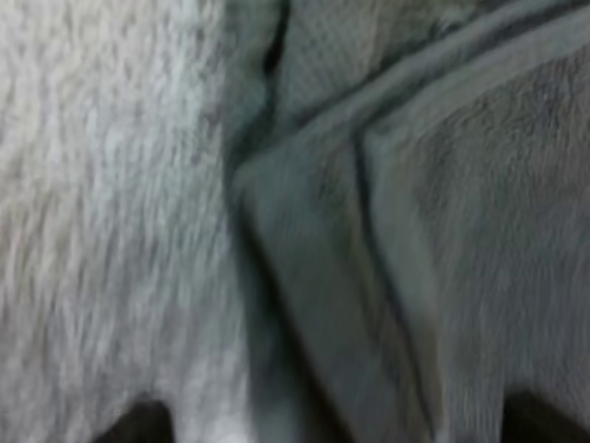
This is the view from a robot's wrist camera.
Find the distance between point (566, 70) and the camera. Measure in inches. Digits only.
6.3
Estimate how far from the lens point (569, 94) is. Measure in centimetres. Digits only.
16.4
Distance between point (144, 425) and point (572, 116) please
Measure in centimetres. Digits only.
14.8
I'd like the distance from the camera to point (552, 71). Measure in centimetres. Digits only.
15.7
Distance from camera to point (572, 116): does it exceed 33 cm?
no
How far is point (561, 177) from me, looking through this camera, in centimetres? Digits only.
17.8
